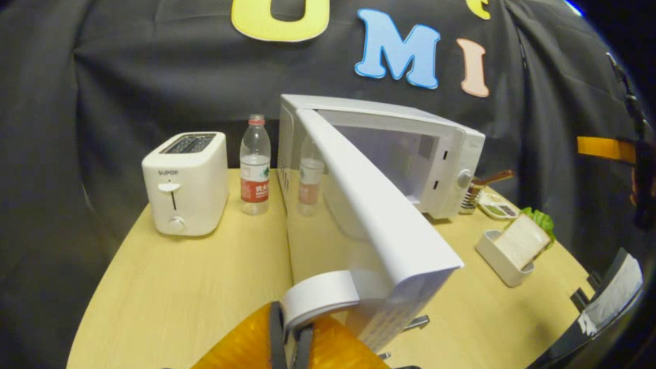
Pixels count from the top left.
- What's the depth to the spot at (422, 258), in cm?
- Close to 9.7 cm.
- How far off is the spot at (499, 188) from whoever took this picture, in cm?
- I'd estimate 106.2 cm.
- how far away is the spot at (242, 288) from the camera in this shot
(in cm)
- About 34.1 cm from the camera.
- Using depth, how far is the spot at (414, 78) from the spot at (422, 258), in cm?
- Around 92.0 cm.
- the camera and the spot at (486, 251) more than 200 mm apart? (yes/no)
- Yes.
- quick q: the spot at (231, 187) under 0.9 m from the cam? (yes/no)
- Yes.
